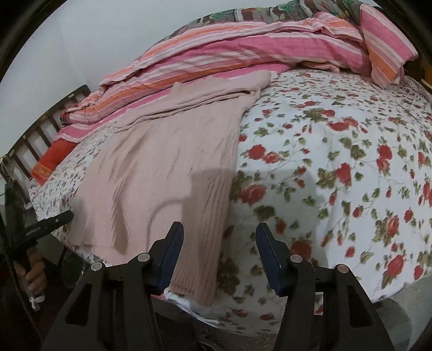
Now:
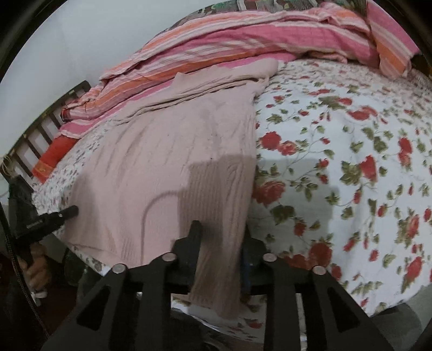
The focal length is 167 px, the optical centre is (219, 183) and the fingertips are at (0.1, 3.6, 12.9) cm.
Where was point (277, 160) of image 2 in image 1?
[261, 167]
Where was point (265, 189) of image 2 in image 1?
[249, 192]
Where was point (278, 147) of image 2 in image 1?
[262, 157]
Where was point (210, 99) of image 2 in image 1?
[204, 111]
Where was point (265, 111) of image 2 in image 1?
[253, 125]
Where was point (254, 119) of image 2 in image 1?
[242, 132]
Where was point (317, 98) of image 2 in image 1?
[302, 111]
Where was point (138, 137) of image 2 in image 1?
[138, 145]
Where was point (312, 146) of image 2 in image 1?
[292, 156]
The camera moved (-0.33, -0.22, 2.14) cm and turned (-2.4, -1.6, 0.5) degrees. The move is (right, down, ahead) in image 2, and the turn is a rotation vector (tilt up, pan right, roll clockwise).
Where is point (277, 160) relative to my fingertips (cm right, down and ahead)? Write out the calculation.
Same point in image 1: (261, 167)
Lens distortion: too large to triangulate
Estimated depth: about 12.0 cm
Right of the camera: about 4.4 cm
Down from the camera: about -1.8 cm
Offset = (right, down, depth) - fingertips = (4.4, -1.8, 12.0) - (0.1, 3.6, 12.9) = (4.3, -5.4, -0.9) cm
Would the fingertips close on that exact spot? no
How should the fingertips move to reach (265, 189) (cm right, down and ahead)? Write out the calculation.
Same point in image 1: (249, 192)
Lens distortion: too large to triangulate
Estimated depth: about 11.4 cm
Right of the camera: about 3.3 cm
Down from the camera: about 0.4 cm
Offset = (right, down, depth) - fingertips = (3.3, 0.4, 11.4) - (0.1, 3.6, 12.9) = (3.2, -3.2, -1.5) cm
Would the fingertips close on that exact spot? no
